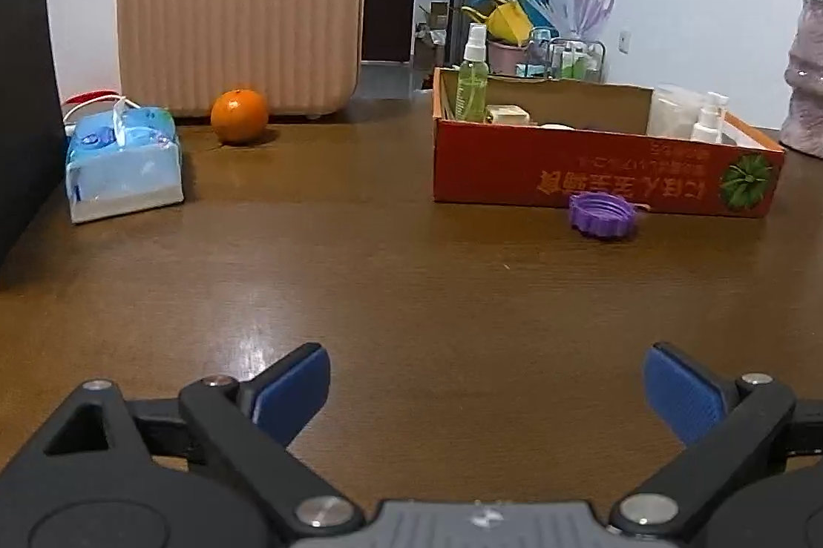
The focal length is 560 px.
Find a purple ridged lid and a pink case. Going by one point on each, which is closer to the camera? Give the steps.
Purple ridged lid: pixel (602, 214), depth ≈ 42.4 cm
Pink case: pixel (241, 11), depth ≈ 55.2 cm
Comparison: 42.4 < 55.2
Closer to the camera: purple ridged lid
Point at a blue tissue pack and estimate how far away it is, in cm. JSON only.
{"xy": [122, 164], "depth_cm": 37.0}
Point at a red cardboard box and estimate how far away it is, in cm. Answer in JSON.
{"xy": [602, 179], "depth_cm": 46.1}
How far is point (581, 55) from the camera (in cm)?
210.1
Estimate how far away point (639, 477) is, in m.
0.221
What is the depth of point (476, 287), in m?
0.351
